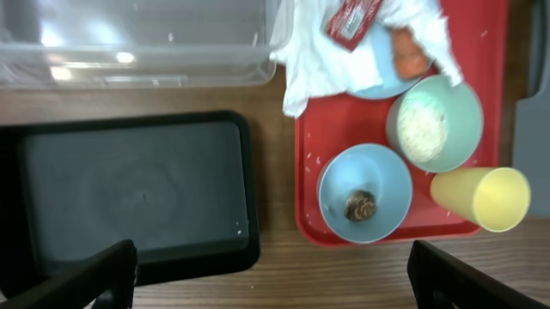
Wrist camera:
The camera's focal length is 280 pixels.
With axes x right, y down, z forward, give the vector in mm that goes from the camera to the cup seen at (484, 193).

(265, 49, 352)

